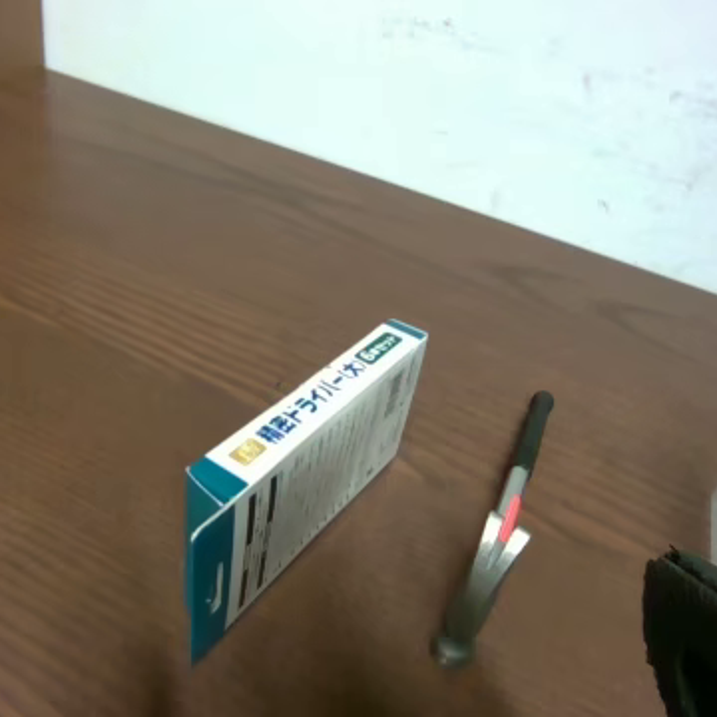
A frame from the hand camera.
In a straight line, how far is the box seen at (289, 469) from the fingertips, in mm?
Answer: around 133 mm
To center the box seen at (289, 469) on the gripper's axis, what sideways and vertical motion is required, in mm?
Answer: 11 mm to the left and 62 mm down
